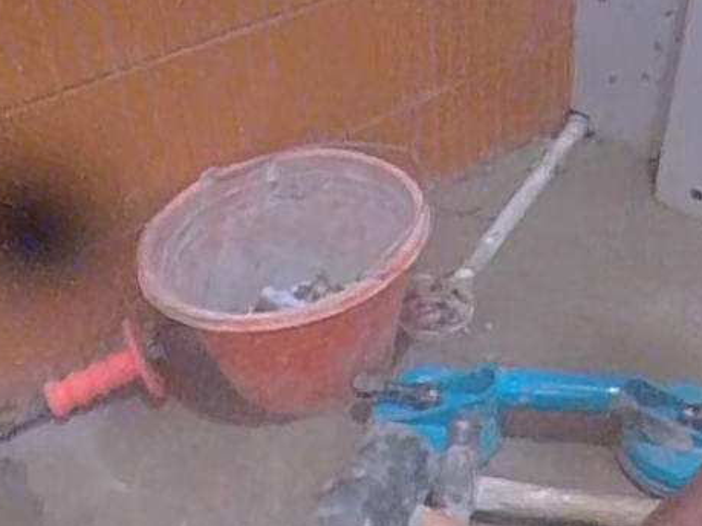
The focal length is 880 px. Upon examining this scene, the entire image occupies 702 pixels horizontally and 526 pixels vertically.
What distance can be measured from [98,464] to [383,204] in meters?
0.35

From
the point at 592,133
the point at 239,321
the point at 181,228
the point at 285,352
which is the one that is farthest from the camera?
the point at 592,133

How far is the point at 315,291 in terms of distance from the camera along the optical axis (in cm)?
90.8

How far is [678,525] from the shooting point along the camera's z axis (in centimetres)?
43.1

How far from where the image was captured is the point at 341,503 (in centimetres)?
63.4

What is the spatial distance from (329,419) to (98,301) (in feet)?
0.83

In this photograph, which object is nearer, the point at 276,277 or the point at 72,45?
the point at 72,45

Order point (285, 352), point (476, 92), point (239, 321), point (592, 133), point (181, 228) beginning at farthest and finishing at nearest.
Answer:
point (592, 133) > point (476, 92) > point (181, 228) > point (285, 352) > point (239, 321)

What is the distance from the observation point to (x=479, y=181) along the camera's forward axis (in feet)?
3.42

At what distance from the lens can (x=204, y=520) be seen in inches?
28.72

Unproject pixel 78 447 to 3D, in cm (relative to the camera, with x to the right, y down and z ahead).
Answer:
(-24.0, 16.2, 81.0)

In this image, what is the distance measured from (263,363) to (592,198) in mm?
459

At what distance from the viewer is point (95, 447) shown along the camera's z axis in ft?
2.65

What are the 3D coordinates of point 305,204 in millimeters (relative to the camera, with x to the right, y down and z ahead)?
(-46, -59, 888)

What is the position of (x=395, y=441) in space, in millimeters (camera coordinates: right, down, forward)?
(34, 136, 684)

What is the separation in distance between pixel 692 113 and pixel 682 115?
0.035 feet

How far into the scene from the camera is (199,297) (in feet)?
2.90

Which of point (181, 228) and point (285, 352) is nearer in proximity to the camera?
point (285, 352)

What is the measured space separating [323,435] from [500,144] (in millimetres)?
528

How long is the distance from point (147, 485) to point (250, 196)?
291mm

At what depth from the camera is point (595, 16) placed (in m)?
1.14

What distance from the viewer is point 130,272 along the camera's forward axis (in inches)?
33.94

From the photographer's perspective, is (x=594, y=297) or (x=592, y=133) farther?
(x=592, y=133)
